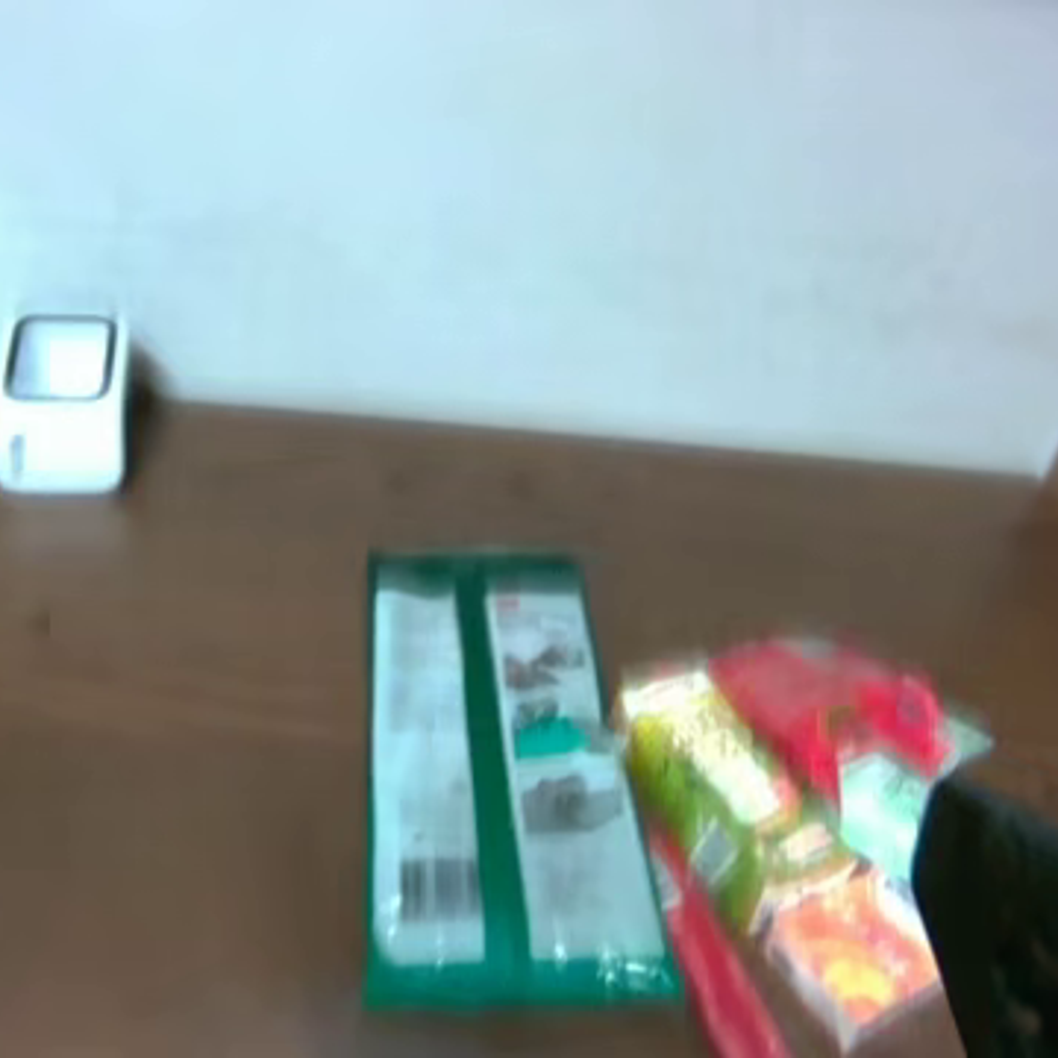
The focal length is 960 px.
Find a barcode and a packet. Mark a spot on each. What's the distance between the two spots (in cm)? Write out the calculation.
Barcode: at (436, 880), depth ≈ 43.8 cm
Packet: at (515, 915), depth ≈ 42.7 cm
Difference in the image plane ≈ 3.7 cm
Depth difference = 43.8 − 42.7 = 1.1 cm
Total distance = √(difference in the image plane² + depth difference²) = √(3.7² + 1.1²) = 3.9 cm
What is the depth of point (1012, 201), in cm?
68.2
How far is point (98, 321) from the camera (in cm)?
69.4
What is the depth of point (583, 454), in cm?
77.6
